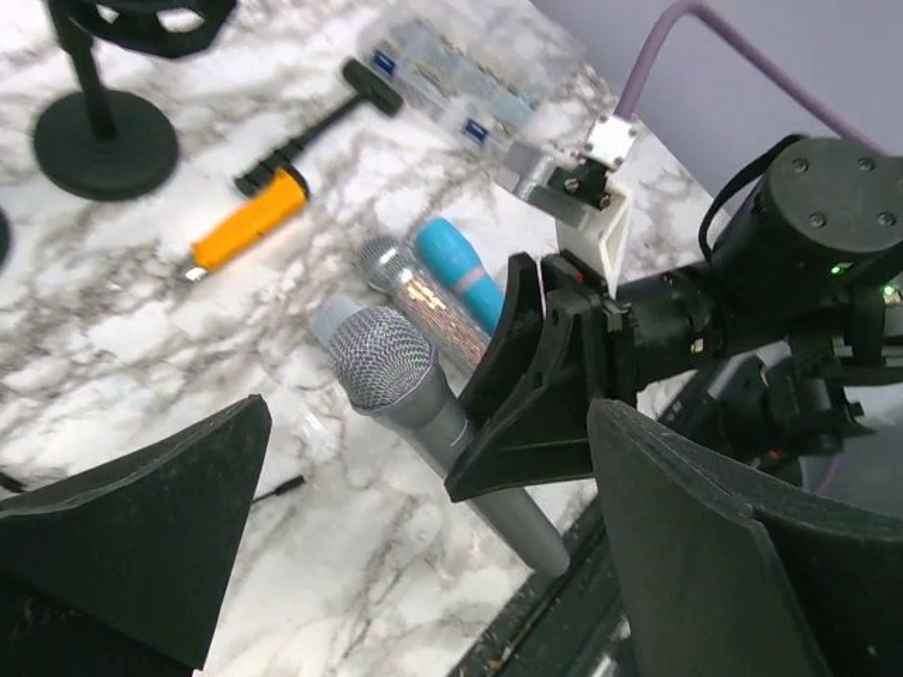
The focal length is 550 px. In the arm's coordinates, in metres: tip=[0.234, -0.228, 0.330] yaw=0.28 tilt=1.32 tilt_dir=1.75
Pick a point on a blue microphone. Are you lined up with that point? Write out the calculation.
Blue microphone: at (446, 253)
Spot straight below the gripper: (310, 531)
Gap right in the picture ≈ 0.093 m
Gap up in the picture ≈ 0.242 m
Picture right, in the arm's axes = (cos(yaw), sin(yaw)) = (cos(0.28), sin(0.28)) = (0.961, 0.276)
Picture up, in the arm's axes = (-sin(yaw), cos(yaw)) = (-0.276, 0.961)
Move = gap right × picture right + gap up × picture up = 0.093 × (0.961, 0.276) + 0.242 × (-0.276, 0.961) = (0.023, 0.258) m
Target = tip + move = (0.234, -0.228) + (0.023, 0.258) = (0.257, 0.030) m
Length of the move = √(0.023² + 0.258²) = 0.259 m
Lined up (within 0.02 m)? 0.259 ≥ 0.02, so no
